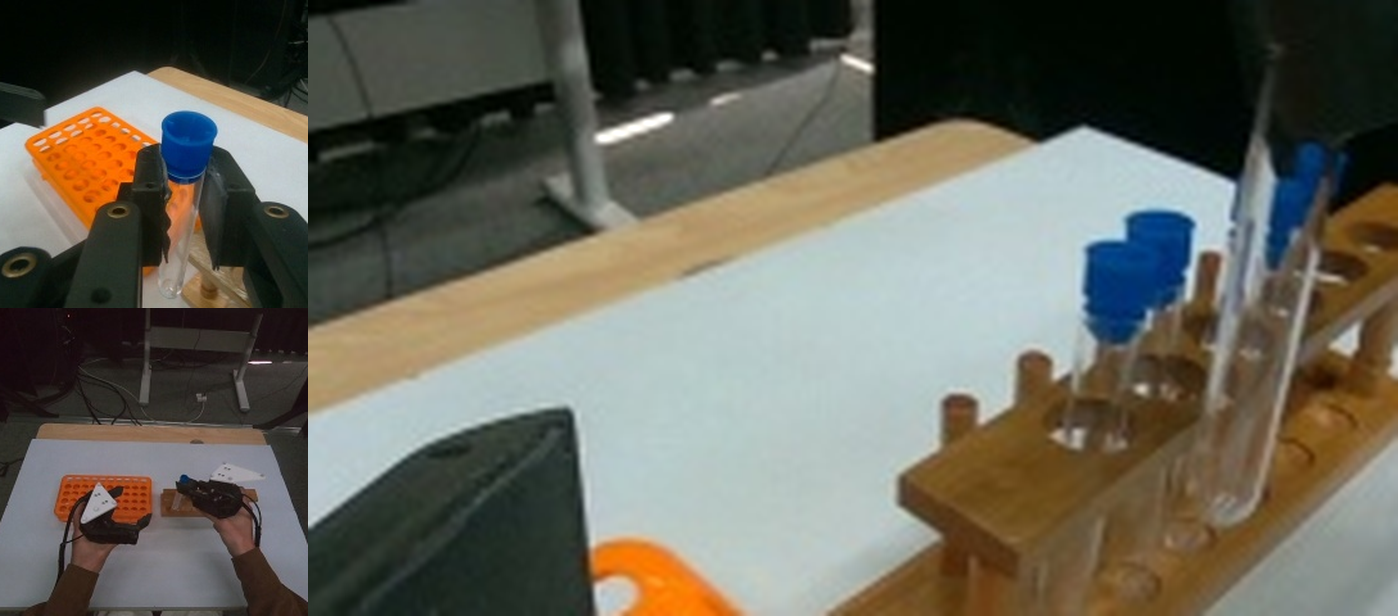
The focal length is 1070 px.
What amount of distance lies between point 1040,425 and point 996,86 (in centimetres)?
127.5

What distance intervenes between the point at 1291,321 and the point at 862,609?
6.27 inches

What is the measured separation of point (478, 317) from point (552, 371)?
91mm

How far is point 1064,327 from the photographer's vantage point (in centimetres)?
44.8

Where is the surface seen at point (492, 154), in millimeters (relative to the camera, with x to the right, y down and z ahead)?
(-682, -286, 2193)

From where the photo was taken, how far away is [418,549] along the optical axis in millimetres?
72

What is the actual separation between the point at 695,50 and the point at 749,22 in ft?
0.499

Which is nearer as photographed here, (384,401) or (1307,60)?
(1307,60)

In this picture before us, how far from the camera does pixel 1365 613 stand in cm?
30.1

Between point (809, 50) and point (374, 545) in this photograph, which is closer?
point (374, 545)

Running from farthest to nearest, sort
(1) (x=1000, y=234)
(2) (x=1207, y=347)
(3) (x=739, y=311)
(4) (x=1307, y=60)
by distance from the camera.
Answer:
(1) (x=1000, y=234), (3) (x=739, y=311), (2) (x=1207, y=347), (4) (x=1307, y=60)

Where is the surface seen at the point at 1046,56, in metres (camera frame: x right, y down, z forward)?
(0.247, -0.316, 1.375)

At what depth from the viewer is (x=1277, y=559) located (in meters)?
0.323

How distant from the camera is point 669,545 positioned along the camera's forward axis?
0.337m

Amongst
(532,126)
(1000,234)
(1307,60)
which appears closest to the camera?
(1307,60)

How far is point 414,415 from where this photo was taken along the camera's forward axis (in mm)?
398

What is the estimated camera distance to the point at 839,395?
0.405 m

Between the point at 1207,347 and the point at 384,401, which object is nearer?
the point at 1207,347

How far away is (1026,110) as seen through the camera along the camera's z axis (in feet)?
4.719

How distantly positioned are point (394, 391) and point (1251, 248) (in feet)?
1.111

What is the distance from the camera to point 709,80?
2570mm

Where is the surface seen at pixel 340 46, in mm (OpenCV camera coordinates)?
(-709, -359, 1635)

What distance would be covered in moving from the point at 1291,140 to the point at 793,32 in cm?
257.1
